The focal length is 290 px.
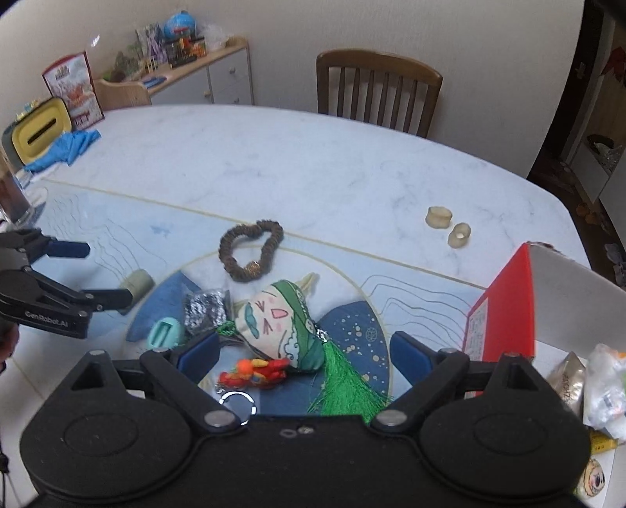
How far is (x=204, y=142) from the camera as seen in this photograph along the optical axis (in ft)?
1.49

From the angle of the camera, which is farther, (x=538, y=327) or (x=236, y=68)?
(x=236, y=68)

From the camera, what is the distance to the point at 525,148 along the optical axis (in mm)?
911

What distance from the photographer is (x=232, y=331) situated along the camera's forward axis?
0.21 meters

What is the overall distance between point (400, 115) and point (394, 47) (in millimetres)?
279

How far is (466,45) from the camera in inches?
27.58

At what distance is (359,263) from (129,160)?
449mm

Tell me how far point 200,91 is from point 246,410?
978 mm

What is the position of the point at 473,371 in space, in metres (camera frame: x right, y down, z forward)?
(0.055, 0.034, 0.081)

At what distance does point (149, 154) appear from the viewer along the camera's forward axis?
0.44 m

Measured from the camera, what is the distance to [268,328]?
0.21 m

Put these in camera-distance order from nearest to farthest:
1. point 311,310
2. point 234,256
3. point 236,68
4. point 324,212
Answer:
point 311,310 → point 234,256 → point 324,212 → point 236,68

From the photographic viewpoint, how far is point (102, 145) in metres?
0.50

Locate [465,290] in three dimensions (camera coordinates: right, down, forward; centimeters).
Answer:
(16.7, 2.5, 27.7)

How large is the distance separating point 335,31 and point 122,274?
1095 millimetres

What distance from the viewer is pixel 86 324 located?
0.536ft

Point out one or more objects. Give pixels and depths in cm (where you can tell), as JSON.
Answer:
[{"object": "case", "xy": [137, 283], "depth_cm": 26.3}, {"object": "rings", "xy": [439, 218]}, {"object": "box", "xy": [505, 304], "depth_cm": 17.7}, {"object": "metal key ring", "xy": [238, 406]}, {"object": "scrunchie", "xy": [250, 250], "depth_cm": 30.7}, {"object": "sachet", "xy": [274, 316], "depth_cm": 21.2}]

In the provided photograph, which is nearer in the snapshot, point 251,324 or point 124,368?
point 124,368
